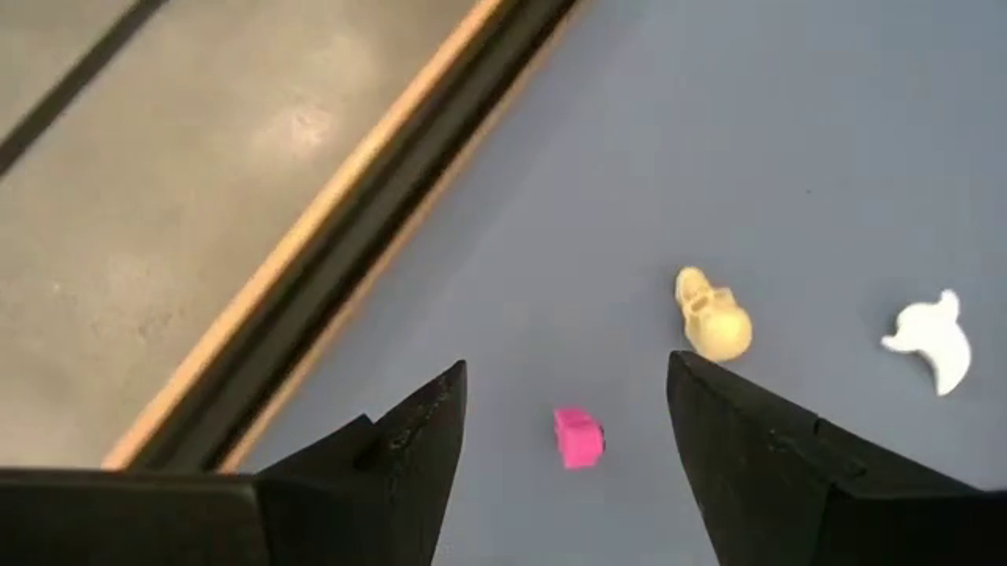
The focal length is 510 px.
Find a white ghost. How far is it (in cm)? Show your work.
Location: (929, 335)
Edge pixels: (906, 308), (970, 364)
Size in pixels = √((970 - 906)² + (364 - 308)²) = 85 px
Real size ≈ 2.8 cm
Depth = focal length × real size / size in pixels = 510 × 2.8 / 85 = 16.8 cm
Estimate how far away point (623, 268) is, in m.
0.192
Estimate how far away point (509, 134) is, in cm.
20.6
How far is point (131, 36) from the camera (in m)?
1.052
